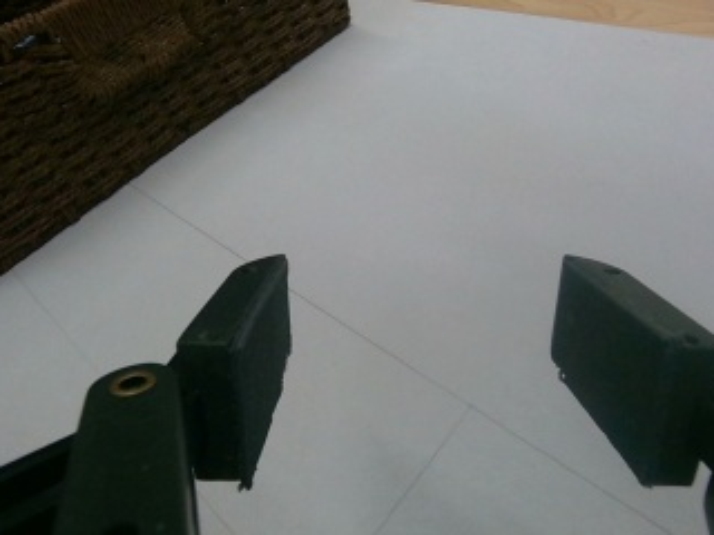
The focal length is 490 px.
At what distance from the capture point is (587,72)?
12.27 inches

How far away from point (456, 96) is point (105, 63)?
8.87 inches

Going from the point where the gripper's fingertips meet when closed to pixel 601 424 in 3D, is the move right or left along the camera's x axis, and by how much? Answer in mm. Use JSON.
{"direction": "right", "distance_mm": 30}

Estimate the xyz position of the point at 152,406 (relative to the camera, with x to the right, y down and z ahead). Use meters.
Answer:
(-0.026, 0.018, 0.064)

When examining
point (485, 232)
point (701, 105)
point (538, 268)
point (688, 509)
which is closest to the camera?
point (688, 509)

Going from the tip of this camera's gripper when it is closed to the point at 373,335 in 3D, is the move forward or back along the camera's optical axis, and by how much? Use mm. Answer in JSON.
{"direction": "forward", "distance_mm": 111}

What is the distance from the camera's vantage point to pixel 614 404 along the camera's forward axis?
81mm

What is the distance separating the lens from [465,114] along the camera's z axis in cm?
31.3

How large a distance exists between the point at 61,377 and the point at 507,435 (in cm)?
21.8

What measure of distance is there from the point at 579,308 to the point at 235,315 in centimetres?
6.3

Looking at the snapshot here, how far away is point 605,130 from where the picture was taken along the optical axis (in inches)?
10.72

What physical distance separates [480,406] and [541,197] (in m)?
0.121

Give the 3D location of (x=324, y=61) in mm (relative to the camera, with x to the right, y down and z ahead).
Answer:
(-26, -171, 403)

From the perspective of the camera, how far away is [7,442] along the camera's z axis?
0.234 meters

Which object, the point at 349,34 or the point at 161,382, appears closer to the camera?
the point at 161,382

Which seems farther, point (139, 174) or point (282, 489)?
point (139, 174)

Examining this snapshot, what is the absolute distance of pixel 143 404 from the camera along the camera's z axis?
0.212 ft

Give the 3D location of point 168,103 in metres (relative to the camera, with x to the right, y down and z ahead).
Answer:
(-0.134, -0.117, 0.350)

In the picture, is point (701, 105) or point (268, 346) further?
point (701, 105)

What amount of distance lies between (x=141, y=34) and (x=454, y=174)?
8.66 inches

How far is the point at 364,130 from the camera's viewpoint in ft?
1.076

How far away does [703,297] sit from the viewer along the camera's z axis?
7.65 inches

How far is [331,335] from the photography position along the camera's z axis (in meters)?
0.228

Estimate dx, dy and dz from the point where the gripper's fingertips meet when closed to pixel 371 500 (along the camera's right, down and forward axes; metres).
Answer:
(-0.008, 0.079, 0.065)

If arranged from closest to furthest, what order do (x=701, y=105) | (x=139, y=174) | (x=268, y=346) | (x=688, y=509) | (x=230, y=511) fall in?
1. (x=268, y=346)
2. (x=688, y=509)
3. (x=230, y=511)
4. (x=701, y=105)
5. (x=139, y=174)

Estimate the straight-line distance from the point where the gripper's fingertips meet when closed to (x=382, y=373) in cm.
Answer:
10.5
